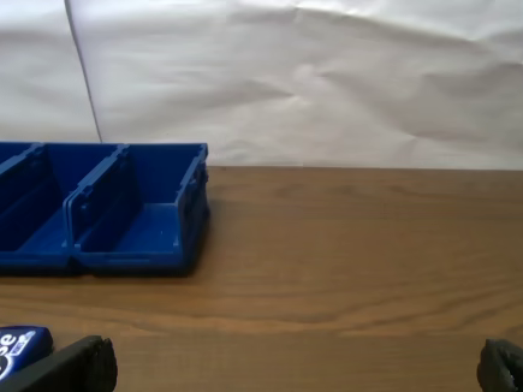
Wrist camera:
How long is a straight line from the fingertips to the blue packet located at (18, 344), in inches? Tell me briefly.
Straight-line range from the fingertips to the blue packet located at (18, 344): 10.7 inches.
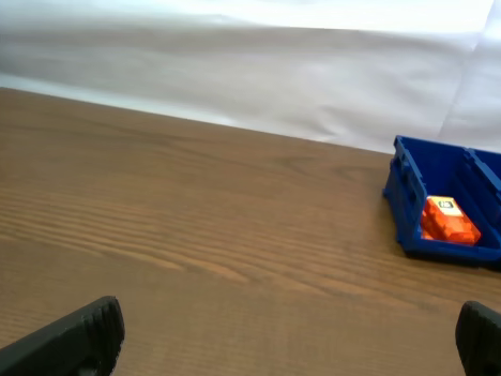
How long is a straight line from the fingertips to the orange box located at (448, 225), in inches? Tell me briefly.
Straight-line range from the fingertips to the orange box located at (448, 225): 12.8 inches.
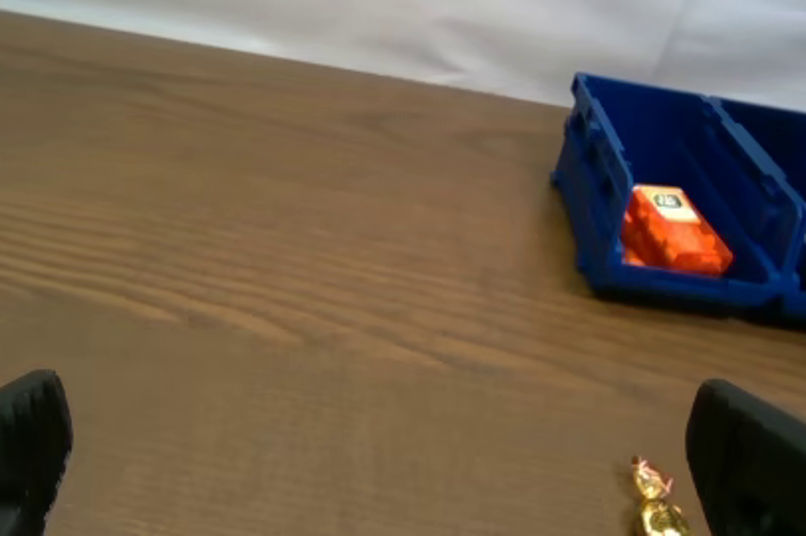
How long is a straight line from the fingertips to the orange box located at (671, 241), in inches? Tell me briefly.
Straight-line range from the fingertips to the orange box located at (671, 241): 12.8 inches.
